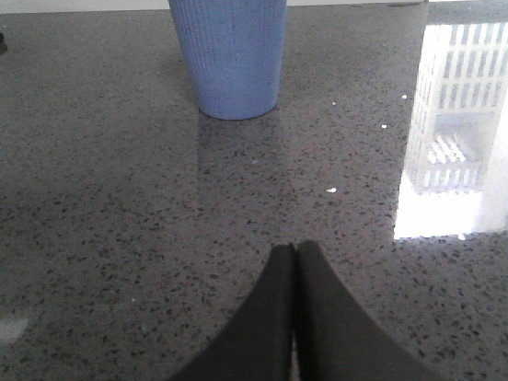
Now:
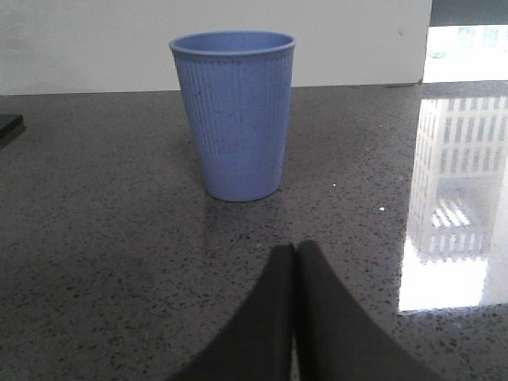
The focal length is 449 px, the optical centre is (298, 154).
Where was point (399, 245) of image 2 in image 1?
[401, 161]
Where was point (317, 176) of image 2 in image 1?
[315, 94]
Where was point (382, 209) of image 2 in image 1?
[384, 127]
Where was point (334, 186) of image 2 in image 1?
[334, 104]
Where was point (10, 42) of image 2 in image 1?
out of view
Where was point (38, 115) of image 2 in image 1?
[19, 34]
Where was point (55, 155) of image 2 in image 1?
[39, 73]
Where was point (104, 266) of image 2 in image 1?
[93, 181]
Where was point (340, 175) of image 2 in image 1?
[341, 94]
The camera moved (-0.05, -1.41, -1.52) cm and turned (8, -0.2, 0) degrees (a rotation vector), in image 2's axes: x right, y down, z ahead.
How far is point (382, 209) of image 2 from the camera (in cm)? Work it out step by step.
In image 1: (384, 127)
Lens distortion: small
Without the rotation = (384, 127) rotated by (-8, 0.2, 0) degrees = (386, 190)
Parallax in y = 190 - 209 = -19 px
Pixels from centre = 190 - 154 = 36 px
Depth = (focal length × move down - pixels from centre × move ahead) / parallax = (449 × (-1.41) - 36 × (-1.52)) / (-19) = (-633.09 - (-54.72)) / (-19) = -578.37 / (-19) = 30.4 cm
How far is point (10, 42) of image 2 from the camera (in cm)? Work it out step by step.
In image 1: out of view, so can't triangulate
Depth ≈ 52.6 cm
